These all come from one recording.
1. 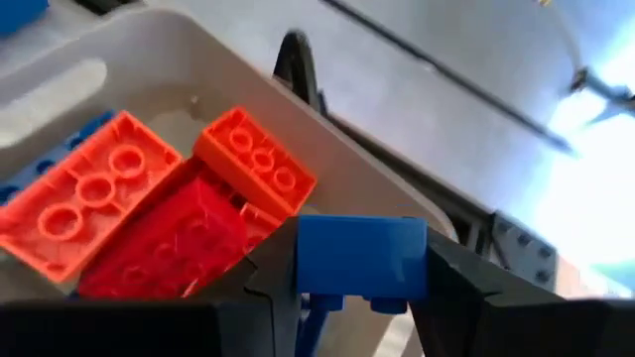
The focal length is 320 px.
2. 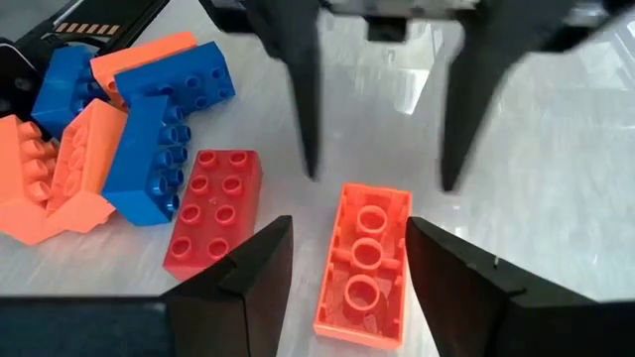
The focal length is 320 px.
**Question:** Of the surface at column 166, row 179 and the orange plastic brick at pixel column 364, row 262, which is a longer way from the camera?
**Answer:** The surface at column 166, row 179 lies farther out.

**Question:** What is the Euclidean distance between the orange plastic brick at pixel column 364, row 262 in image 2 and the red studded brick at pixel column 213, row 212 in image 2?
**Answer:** Around 2.8 in.

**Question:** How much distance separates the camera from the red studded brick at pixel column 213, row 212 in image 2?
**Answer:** That's 5.9 in.

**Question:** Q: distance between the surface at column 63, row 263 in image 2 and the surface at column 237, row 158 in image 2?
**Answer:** They're about 4.0 in apart.

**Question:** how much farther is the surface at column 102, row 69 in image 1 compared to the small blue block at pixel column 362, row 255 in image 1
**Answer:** Around 3.0 in deeper.

